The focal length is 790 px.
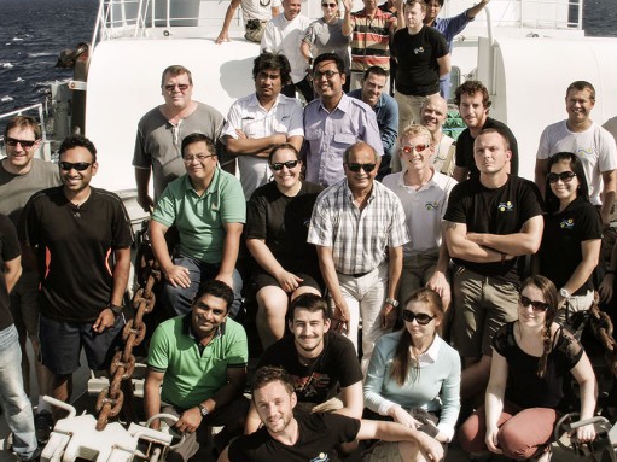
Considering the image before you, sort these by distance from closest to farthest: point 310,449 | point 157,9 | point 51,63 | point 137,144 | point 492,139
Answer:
point 310,449 → point 492,139 → point 137,144 → point 157,9 → point 51,63

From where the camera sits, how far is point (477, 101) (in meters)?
5.64

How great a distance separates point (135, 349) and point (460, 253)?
2.35 metres

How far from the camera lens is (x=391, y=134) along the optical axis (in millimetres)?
6574

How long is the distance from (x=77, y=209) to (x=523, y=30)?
7.94 metres

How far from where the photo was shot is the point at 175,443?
4630mm

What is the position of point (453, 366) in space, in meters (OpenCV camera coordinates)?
(0.85, 0.79, 4.62)

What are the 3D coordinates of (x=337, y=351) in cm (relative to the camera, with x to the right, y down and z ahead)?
(17, 69, 454)

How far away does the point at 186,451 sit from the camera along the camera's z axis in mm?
4774

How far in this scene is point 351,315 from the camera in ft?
17.2

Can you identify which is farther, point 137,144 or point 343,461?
point 137,144

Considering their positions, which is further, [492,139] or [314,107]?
[314,107]

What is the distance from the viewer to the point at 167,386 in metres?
4.83

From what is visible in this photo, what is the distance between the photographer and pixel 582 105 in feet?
18.5

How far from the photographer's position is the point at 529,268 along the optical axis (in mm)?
5350

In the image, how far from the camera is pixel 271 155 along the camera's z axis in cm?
557

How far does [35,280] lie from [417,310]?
254 cm

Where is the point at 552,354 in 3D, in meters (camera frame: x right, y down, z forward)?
(1.43, 0.72, 4.59)

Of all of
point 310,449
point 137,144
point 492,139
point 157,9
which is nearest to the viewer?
point 310,449

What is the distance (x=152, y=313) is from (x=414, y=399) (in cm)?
198

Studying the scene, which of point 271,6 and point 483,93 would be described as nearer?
point 483,93

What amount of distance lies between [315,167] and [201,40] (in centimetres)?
390

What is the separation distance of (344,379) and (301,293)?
72cm
